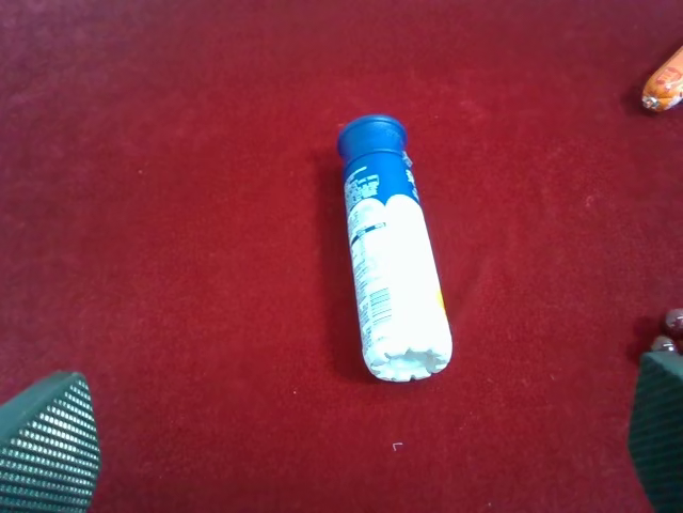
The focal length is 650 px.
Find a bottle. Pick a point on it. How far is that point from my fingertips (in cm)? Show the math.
Where the fingertips would meet: at (364, 409), depth ~ 12.0 cm
Bottle: at (390, 258), depth ~ 37.3 cm
Forward = object depth - fingertip depth = 37.3 - 12.0 = 25.3 cm
Right of the fingertips ~ 2.2 cm
Down from the fingertips ~ -2.8 cm
Total distance = sqrt(forward**2 + right**2 + down**2) = sqrt(25.3**2 + 2.2**2 + (-2.8)**2) = 25.5 cm
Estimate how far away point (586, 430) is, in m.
0.363
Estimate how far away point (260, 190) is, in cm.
46.4
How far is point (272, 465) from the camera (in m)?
0.357
